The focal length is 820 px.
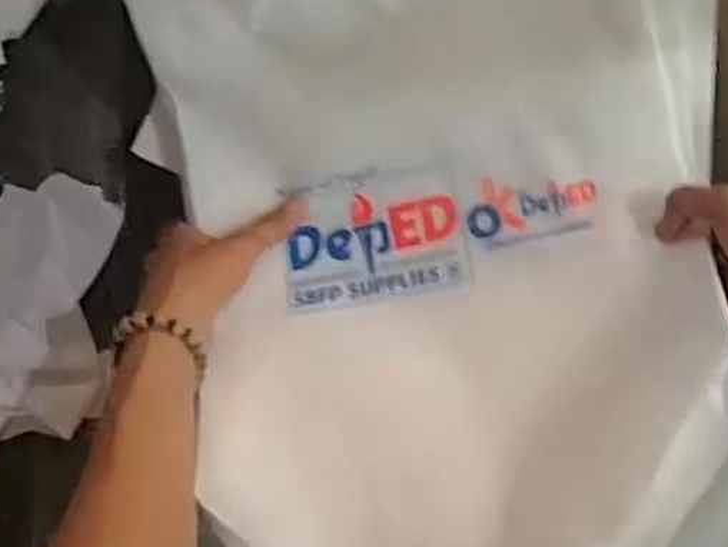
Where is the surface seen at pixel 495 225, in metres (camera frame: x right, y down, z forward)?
(0.092, -0.033, 0.552)

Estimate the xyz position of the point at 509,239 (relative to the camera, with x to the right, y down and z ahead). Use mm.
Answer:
(101, -23, 551)

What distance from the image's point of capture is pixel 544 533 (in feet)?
1.516

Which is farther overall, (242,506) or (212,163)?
(212,163)

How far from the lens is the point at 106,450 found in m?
0.451

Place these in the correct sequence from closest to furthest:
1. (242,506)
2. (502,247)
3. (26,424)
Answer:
(242,506) → (502,247) → (26,424)

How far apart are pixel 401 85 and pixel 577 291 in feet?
0.594

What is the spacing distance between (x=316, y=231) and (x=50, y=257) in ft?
0.736

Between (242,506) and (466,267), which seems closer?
(242,506)

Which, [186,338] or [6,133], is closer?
[186,338]

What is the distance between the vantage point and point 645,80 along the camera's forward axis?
20.13 inches

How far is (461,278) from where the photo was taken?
0.550 metres

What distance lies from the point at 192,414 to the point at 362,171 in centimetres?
19.4

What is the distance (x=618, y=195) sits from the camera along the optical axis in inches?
20.90

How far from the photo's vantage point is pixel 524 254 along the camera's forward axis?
1.787 feet

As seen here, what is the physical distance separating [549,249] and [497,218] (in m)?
0.042

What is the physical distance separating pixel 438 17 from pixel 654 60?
144 mm

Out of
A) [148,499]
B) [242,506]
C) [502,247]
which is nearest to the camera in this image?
[148,499]

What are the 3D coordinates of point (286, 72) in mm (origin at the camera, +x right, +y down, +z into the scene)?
(-51, -138, 557)

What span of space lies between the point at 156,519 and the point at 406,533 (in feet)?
0.463

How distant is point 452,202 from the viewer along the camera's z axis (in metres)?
0.558

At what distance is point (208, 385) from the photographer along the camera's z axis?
0.518 meters

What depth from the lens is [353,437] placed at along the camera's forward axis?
50.8 cm
